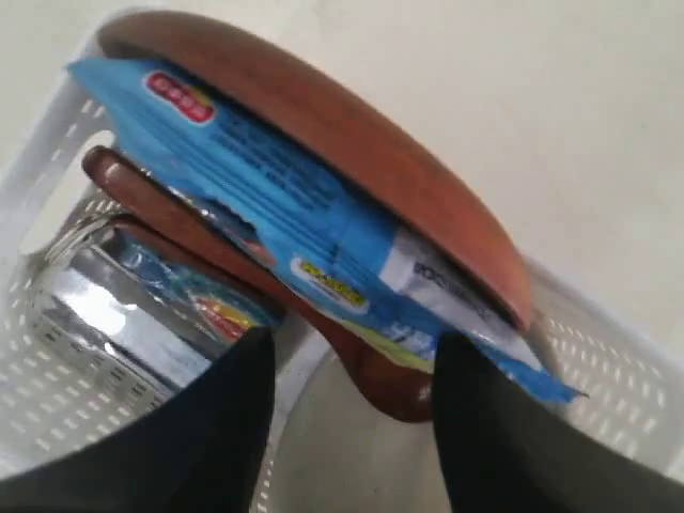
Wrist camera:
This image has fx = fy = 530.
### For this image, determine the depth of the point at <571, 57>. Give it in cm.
23.6 centimeters

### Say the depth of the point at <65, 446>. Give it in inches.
8.1 inches

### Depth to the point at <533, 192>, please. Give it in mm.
240 millimeters

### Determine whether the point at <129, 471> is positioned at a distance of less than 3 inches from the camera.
Yes

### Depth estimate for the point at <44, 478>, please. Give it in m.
0.061 meters

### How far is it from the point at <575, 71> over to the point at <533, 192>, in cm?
5.6 centimeters

